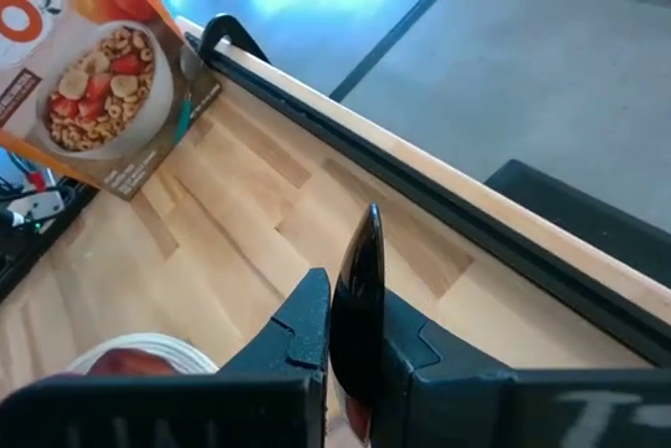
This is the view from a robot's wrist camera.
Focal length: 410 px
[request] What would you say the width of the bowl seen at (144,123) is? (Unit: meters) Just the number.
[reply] 0.162
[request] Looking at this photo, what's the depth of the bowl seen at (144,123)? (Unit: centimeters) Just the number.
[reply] 48.6
